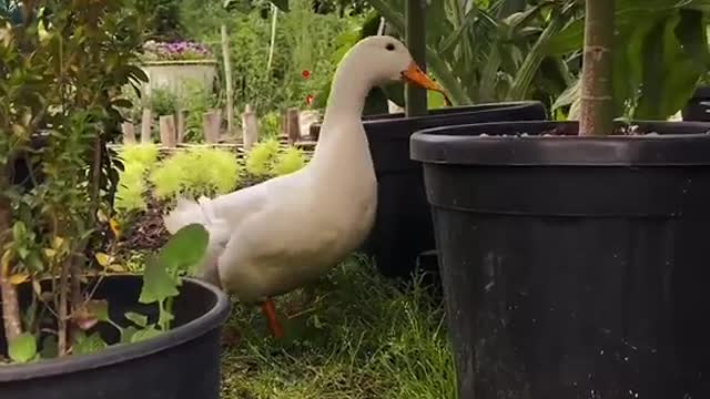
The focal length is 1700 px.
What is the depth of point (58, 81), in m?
1.942
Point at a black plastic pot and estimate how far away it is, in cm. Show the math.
Location: (407, 181)
Edge pixels: (374, 256), (458, 108)
Size in the image = √((458 - 374)² + (256 - 108)²) = 170 px
Physical size ≈ 28.9 cm
Depth = focal length · physical size / size in the image = 1700 · 28.9 / 170 = 289.0 cm
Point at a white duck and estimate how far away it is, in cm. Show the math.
Location: (306, 197)
Edge pixels: (229, 293), (408, 51)
Size in the image = √((408 - 229)² + (293 - 51)²) = 301 px
Physical size ≈ 46.8 cm
Depth = focal length · physical size / size in the image = 1700 · 46.8 / 301 = 264.3 cm
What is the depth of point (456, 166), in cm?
216.1
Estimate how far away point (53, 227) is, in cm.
194.1
